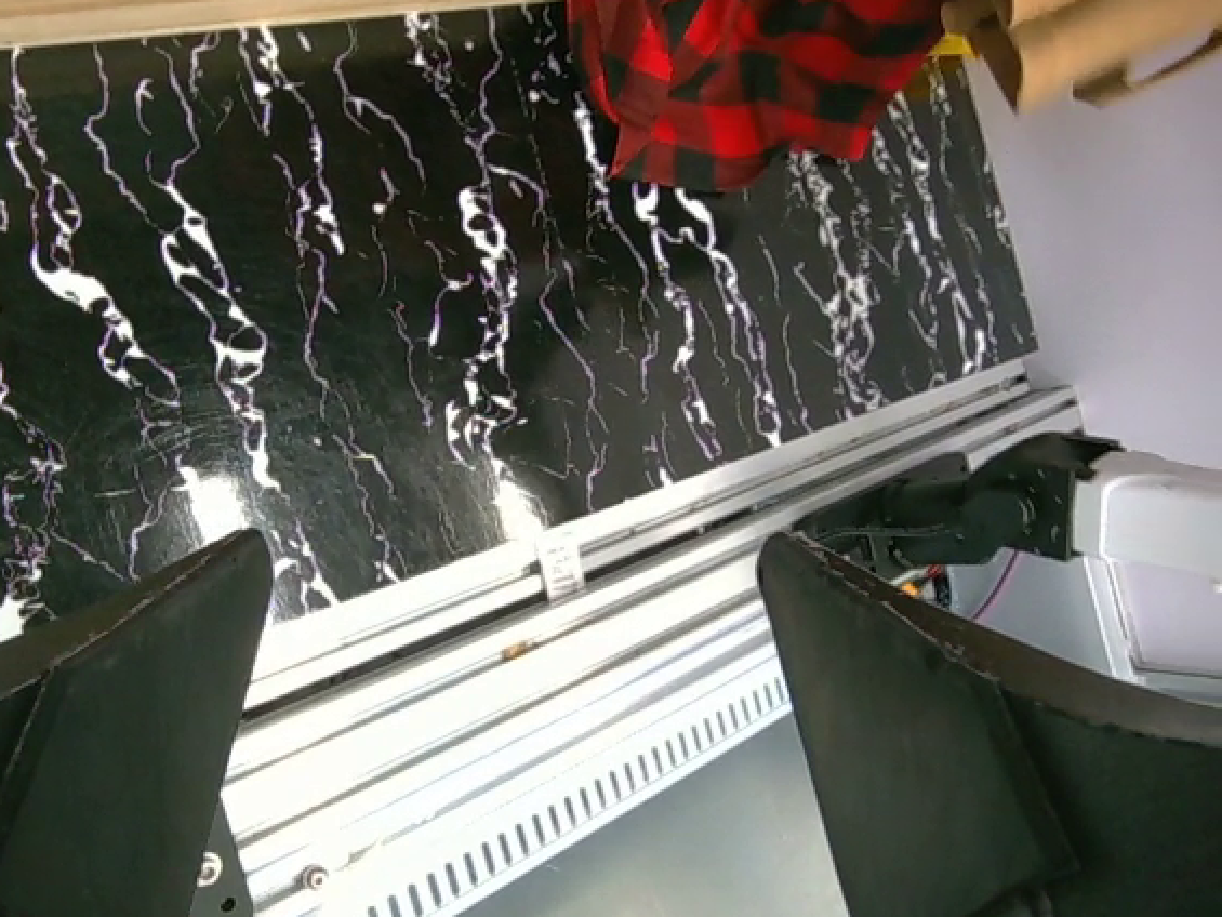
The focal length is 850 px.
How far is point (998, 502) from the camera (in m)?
0.53
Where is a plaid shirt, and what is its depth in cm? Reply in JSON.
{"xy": [738, 40], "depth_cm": 58.7}
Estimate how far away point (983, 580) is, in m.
0.70
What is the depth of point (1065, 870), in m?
0.07
